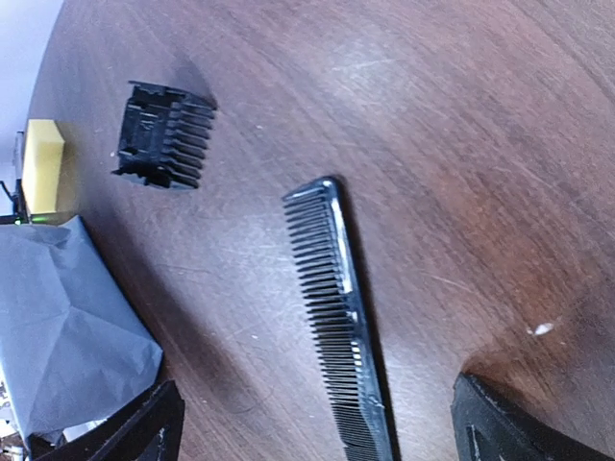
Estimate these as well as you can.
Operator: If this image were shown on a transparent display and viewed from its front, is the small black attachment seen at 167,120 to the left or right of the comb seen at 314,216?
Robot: left
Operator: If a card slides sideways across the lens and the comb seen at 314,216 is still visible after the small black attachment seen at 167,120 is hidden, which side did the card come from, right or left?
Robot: left
